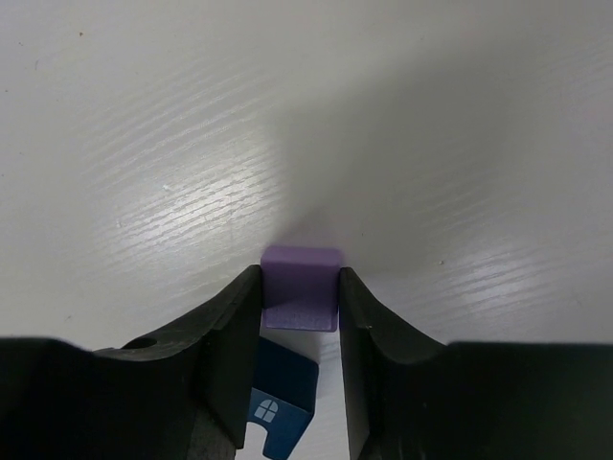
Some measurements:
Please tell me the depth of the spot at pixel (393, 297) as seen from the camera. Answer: roughly 15.5 centimetres
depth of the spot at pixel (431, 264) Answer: roughly 15.0 centimetres
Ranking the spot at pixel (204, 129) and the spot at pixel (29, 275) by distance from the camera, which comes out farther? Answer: the spot at pixel (29, 275)
